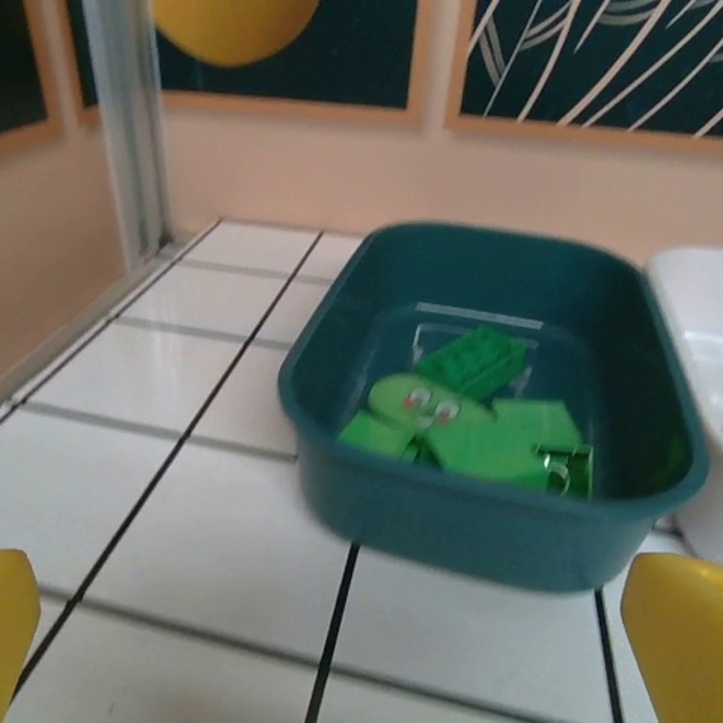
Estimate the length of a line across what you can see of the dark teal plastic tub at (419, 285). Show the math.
Real size ≈ 16.1 cm
Opposite edges: (291, 351), (706, 455)
Apparent size = sqrt((706 - 291)^2 + (455 - 351)^2) = 428 px
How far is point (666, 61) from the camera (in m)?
0.419
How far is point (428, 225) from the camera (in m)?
0.393
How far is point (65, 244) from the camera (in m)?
0.470
